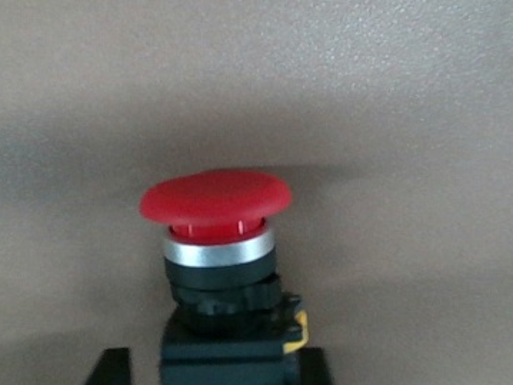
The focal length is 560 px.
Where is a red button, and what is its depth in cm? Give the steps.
Position in the image: (222, 206)
Edge pixels: (140, 207), (286, 207)
Span in pixels = 286 - 140 = 146 px
True span: about 3.9 cm
Depth = focal length * true span / span in pixels = 560 * 3.9 / 146 = 15.0 cm
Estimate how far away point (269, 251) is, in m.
0.150
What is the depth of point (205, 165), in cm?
16.6
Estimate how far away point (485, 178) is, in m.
0.160
